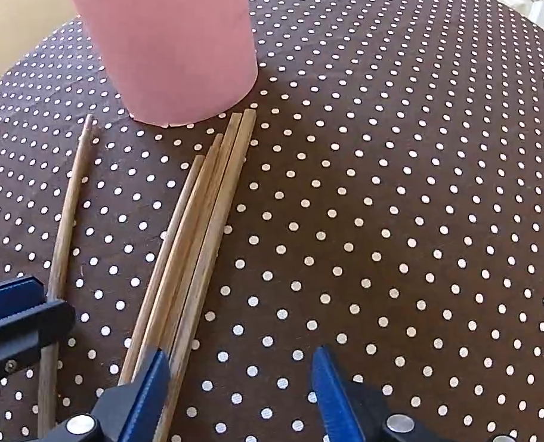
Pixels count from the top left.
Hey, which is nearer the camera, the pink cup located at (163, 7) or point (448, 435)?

Point (448, 435)

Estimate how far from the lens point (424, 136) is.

~17.1 centimeters

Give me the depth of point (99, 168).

~17.2 centimeters

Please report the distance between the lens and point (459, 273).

~13.6 centimeters

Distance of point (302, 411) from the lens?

~11.5 centimeters

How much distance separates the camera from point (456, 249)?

~14.2 centimeters

